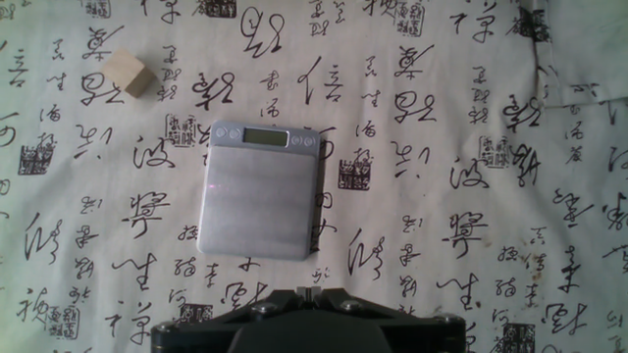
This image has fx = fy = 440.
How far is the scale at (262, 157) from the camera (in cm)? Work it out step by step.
Physical size ≈ 12.4 cm
Opposite edges: (252, 256), (266, 126)
Size in pixels = sqrt((266 - 252)^2 + (256 - 126)^2) = 131 px
Distance from the camera = focal length * physical size / size in pixels = 440 * 12.4 / 131 = 41.6 cm
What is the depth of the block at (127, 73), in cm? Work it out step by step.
Physical size ≈ 2.9 cm
Opposite edges: (118, 85), (138, 60)
Size in pixels = sqrt((138 - 118)^2 + (85 - 60)^2) = 32 px
Distance from the camera = focal length * physical size / size in pixels = 440 * 2.9 / 32 = 39.9 cm
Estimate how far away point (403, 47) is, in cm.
44.6
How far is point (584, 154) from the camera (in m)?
0.440
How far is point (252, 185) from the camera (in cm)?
41.7
